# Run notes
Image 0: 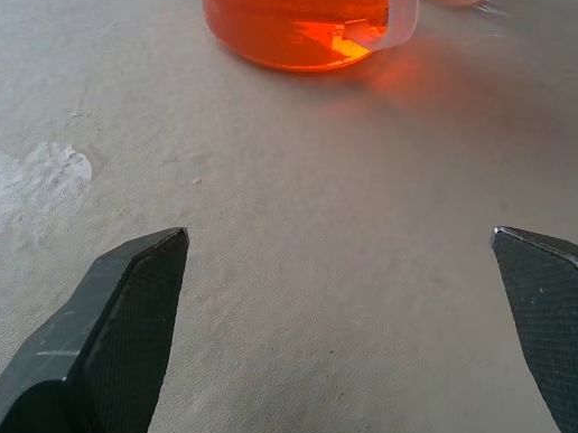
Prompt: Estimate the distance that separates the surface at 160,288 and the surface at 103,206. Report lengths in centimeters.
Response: 7.5 centimetres

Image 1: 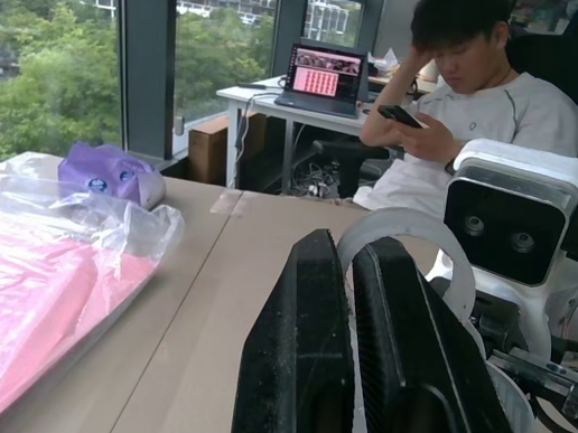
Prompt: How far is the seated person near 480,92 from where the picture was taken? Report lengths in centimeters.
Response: 105.7 centimetres

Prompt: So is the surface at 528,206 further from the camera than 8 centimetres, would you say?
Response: yes

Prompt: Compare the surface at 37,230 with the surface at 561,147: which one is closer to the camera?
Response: the surface at 37,230

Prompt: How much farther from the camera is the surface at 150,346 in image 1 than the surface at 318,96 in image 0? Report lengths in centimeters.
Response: 21.6 centimetres

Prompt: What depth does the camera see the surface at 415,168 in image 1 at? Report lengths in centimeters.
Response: 106.0 centimetres

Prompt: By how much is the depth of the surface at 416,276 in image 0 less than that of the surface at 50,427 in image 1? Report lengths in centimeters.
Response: 17.5 centimetres

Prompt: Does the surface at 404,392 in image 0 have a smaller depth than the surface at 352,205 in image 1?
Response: yes

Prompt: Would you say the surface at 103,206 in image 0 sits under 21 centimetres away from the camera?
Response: yes

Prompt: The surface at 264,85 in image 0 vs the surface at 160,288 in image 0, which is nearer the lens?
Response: the surface at 160,288 in image 0

